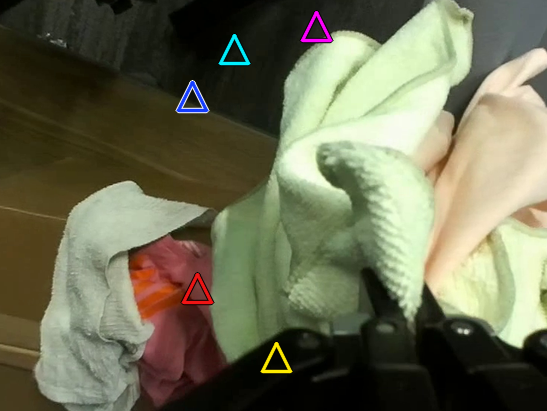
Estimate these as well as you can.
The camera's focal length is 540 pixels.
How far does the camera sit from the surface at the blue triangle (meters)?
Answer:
1.58
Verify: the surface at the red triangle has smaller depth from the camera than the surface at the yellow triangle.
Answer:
No.
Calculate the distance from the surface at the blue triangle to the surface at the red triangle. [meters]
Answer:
1.10
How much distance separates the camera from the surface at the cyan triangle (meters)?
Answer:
1.52
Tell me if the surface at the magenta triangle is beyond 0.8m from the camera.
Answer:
Yes.
